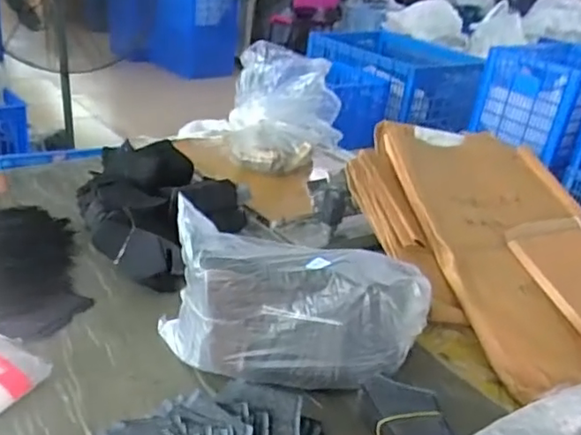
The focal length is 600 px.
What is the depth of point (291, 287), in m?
0.646
